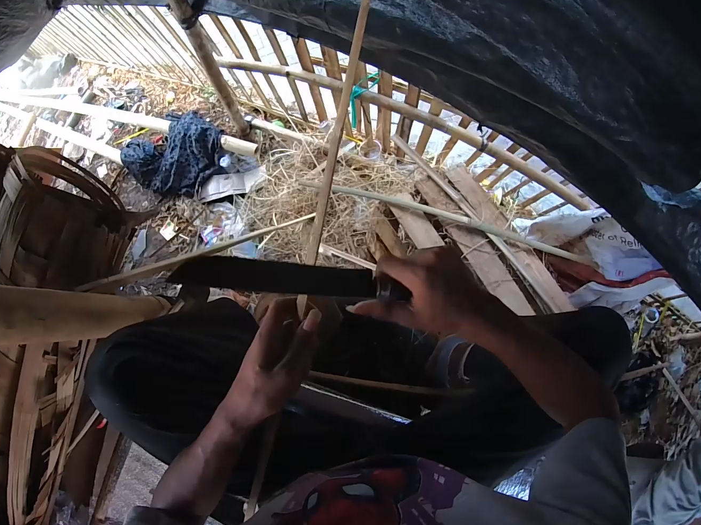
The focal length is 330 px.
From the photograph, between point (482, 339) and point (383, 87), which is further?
point (383, 87)

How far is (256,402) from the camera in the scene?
261 mm

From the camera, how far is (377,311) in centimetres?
31.3

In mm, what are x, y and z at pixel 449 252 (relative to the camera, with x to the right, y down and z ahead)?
(100, -8, 318)

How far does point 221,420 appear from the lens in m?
0.262

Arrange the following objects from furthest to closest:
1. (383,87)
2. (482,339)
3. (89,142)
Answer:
(89,142) > (383,87) > (482,339)

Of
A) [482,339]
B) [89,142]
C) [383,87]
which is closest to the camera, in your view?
[482,339]

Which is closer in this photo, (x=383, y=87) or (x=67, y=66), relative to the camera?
(x=383, y=87)

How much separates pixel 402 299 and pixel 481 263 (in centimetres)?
60.5

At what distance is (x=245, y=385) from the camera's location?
0.871 feet

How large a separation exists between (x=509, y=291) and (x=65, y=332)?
38.10 inches

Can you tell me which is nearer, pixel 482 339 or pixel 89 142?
pixel 482 339

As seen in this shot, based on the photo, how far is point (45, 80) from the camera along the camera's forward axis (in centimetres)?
137.3

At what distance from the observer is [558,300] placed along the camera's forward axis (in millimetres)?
790

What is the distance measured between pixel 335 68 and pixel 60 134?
1.717 metres

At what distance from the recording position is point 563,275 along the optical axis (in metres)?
0.992

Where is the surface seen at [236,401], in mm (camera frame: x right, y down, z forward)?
(-99, 128, 264)

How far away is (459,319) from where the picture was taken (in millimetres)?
310

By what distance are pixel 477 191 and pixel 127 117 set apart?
1700mm

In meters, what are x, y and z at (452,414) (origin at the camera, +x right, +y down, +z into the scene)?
(0.191, 0.274, 0.524)

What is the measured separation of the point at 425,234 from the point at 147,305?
2.280ft

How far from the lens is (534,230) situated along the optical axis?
38.86 inches

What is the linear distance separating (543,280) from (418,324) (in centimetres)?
68.0
